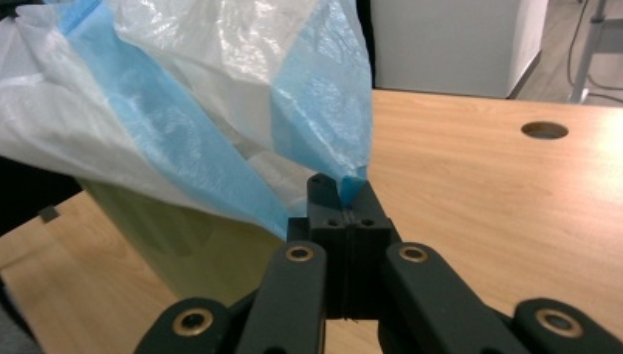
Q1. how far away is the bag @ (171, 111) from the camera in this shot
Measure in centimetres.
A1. about 13.3cm

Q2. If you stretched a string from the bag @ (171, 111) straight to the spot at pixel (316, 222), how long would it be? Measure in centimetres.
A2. about 8.4cm

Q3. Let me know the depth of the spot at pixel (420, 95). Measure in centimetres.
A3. about 58.5cm

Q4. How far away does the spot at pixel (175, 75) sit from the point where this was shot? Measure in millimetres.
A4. about 130mm

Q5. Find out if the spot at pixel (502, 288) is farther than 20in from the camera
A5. no

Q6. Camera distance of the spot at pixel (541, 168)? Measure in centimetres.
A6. about 36.8cm

